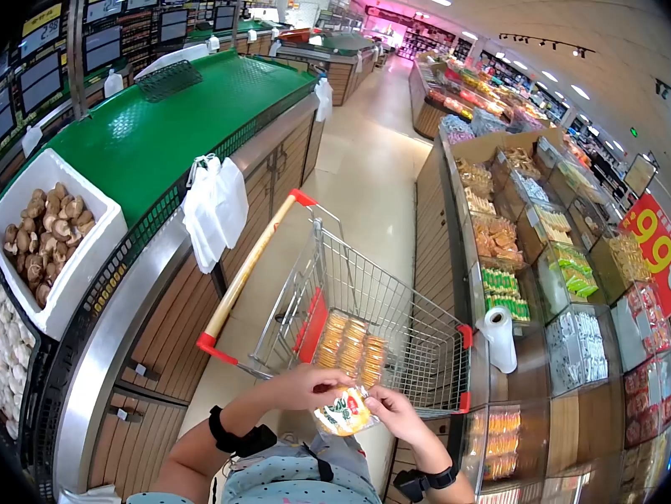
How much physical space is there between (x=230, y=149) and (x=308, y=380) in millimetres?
875

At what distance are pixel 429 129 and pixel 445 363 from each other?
3721mm

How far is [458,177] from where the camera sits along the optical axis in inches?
56.18

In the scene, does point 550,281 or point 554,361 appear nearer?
point 554,361

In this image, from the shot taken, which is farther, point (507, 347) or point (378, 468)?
point (378, 468)

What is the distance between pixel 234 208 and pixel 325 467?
84.3cm

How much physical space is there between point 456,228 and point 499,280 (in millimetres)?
472

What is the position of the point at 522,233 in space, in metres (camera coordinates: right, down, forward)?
(0.997, -0.093, 1.110)

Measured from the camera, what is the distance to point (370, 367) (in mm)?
908

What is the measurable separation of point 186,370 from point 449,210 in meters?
1.661

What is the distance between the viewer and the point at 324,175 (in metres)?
2.408

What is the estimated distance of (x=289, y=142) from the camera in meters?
1.360

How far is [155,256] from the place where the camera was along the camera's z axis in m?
0.588

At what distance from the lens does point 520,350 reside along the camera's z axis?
3.232 ft

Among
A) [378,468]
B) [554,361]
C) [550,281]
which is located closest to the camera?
[554,361]

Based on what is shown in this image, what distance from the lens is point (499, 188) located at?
1385 millimetres

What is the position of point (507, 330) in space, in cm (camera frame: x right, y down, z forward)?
(55.4, 25.8, 67.2)

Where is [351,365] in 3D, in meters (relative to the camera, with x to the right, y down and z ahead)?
(0.056, 0.427, 0.906)

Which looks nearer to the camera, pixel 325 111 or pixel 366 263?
pixel 366 263

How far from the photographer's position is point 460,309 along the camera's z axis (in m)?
0.999

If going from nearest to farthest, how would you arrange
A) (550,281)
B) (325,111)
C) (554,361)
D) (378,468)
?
(554,361) → (550,281) → (378,468) → (325,111)

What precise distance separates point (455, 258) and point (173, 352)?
132.9 centimetres

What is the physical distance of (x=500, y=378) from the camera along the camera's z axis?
82.1 cm
